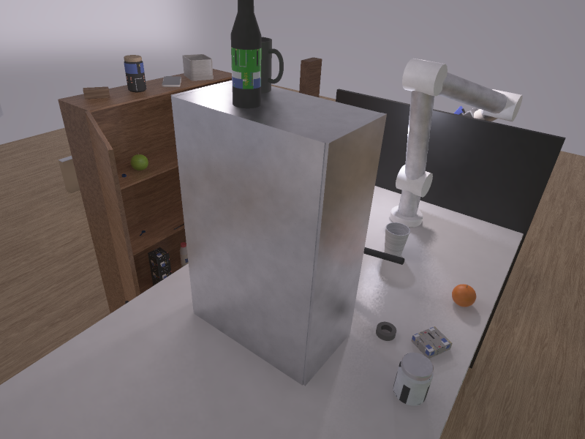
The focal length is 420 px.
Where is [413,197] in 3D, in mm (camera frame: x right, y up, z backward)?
(488, 87, -1697)

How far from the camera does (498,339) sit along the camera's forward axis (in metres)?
2.36

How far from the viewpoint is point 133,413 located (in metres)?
0.98

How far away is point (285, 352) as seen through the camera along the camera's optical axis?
1.06m

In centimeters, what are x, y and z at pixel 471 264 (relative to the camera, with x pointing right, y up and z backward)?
(65.6, -16.5, -154.5)

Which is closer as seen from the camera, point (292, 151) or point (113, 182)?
point (292, 151)

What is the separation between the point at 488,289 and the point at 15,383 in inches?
55.72

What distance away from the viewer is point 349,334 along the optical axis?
1.23 m

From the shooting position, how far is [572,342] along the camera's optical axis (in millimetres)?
2362

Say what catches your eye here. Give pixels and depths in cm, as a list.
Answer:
- box [431, 342]: 118.0 cm
- jar [413, 379]: 98.8 cm
- cup [394, 240]: 149.9 cm

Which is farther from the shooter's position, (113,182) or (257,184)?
(113,182)

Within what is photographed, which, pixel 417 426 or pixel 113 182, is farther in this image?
pixel 113 182

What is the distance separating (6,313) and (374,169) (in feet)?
7.73

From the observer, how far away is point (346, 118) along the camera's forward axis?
85.2 cm

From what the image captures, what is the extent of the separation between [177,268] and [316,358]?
1353 mm

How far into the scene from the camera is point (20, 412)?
3.197 feet

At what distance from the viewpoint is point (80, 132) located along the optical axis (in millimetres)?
1516

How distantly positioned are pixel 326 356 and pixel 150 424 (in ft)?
1.51
